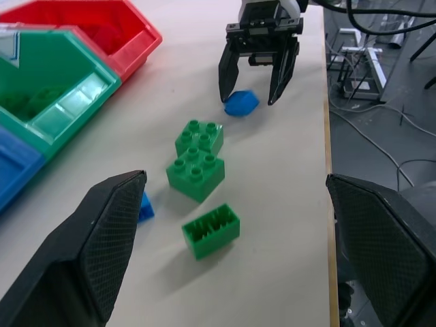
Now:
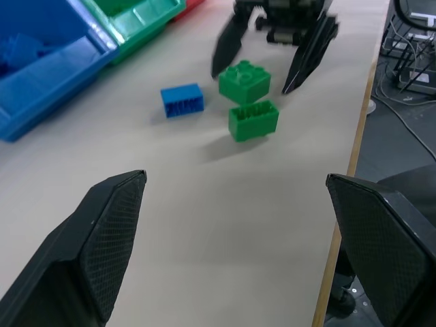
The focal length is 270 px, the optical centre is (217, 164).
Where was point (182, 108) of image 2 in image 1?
hidden
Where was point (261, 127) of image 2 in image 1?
[223, 238]
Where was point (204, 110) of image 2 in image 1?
[155, 215]
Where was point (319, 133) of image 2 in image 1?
[288, 226]
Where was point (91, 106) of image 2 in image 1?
[19, 231]
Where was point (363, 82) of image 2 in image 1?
[321, 147]
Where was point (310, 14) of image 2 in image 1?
moved
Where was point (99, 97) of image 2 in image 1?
[29, 216]
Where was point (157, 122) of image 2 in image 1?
hidden
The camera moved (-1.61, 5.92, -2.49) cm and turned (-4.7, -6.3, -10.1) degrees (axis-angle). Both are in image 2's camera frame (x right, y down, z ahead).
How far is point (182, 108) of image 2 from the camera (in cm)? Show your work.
Same point in image 1: hidden, so can't triangulate
Depth ≈ 22.1 cm
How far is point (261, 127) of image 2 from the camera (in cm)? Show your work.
Same point in image 1: (223, 238)
Lens distortion: small
Corrected for the turn = (223, 238) rotated by (4.7, 6.3, 10.1) degrees = (241, 218)
Shift in y = 218 − 127 = 91 px
Pixels from centre = 218 − 164 = 54 px
Depth = (focal length × move down − pixels from centre × move ahead) / shift = (270 × 5.92 − 54 × (-2.49)) / 91 = (1598.4 − (-134.46)) / 91 = 1732.86 / 91 = 19.0 cm
